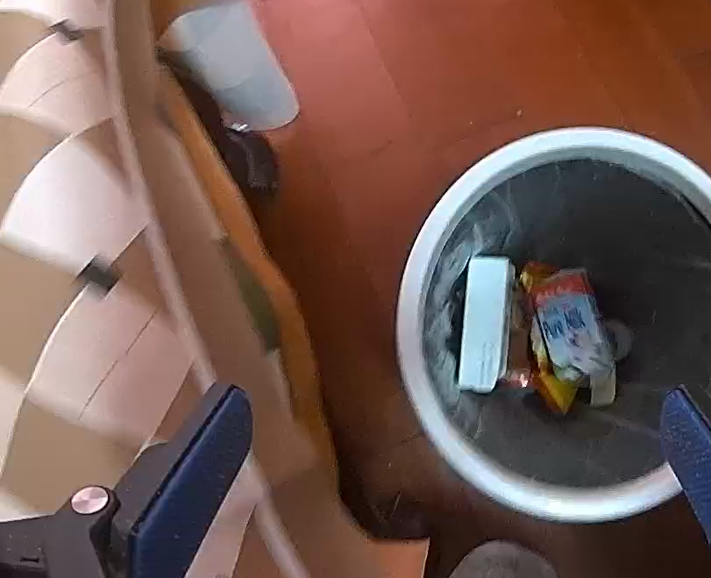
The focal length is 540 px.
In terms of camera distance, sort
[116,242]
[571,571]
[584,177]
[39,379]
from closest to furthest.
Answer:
1. [39,379]
2. [116,242]
3. [584,177]
4. [571,571]

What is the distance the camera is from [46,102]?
7.10 inches

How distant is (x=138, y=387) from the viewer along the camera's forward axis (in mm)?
170

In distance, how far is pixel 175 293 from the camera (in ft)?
0.669

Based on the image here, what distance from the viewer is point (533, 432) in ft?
1.335

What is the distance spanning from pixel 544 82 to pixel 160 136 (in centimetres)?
48.5

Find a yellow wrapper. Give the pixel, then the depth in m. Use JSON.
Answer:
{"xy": [551, 387], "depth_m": 0.469}

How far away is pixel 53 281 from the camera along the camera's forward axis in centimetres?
16.7

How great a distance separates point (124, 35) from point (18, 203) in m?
0.124

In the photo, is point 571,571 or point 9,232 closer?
point 9,232

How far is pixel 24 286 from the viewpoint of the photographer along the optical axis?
0.168 meters

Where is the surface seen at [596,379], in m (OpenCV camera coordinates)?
(0.213, 0.085, 0.446)

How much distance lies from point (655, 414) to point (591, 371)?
93 mm

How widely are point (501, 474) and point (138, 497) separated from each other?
0.253m

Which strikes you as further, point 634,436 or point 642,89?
point 642,89

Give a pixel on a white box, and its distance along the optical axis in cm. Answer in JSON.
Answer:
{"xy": [482, 325], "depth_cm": 44.9}

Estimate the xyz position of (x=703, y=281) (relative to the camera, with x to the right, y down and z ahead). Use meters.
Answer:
(0.247, -0.001, 0.329)

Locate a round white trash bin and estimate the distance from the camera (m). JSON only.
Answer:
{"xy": [586, 496], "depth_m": 0.283}

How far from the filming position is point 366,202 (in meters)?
0.591

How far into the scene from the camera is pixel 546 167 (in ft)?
1.065
